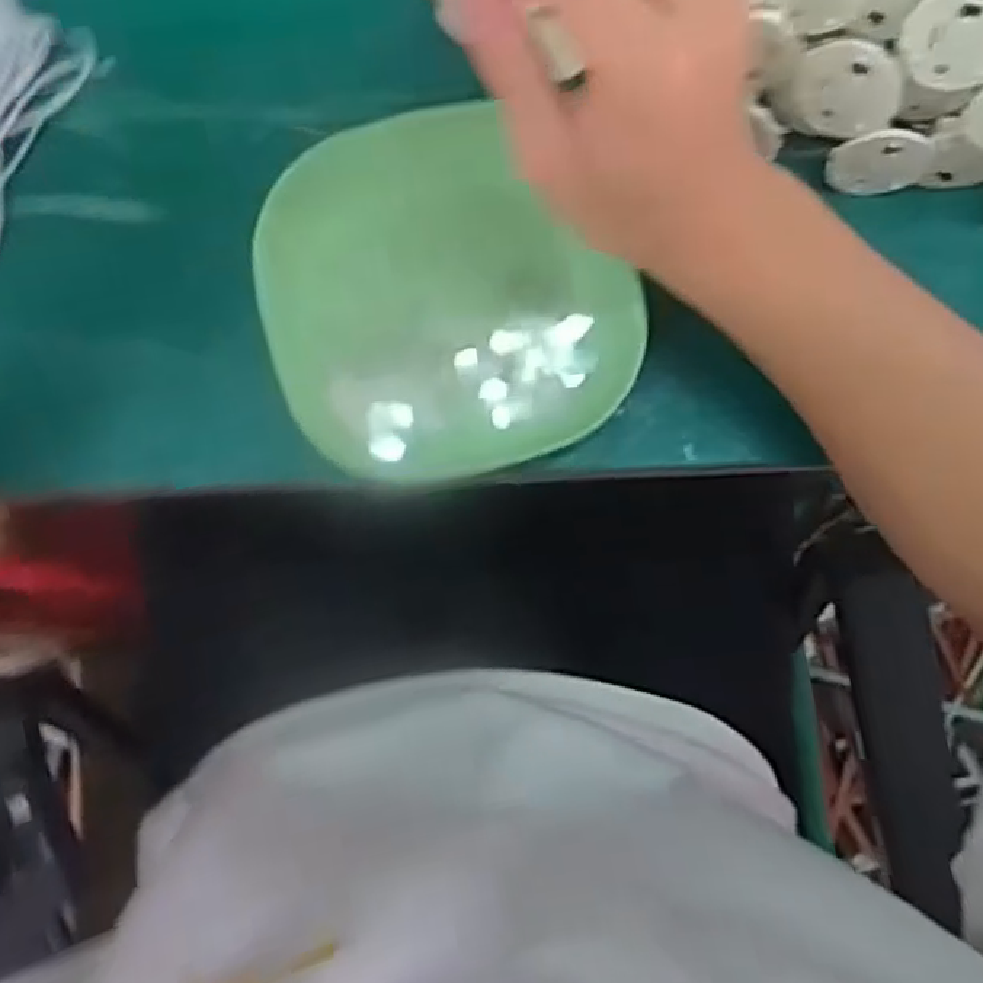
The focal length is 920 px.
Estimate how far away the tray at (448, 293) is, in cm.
36.7
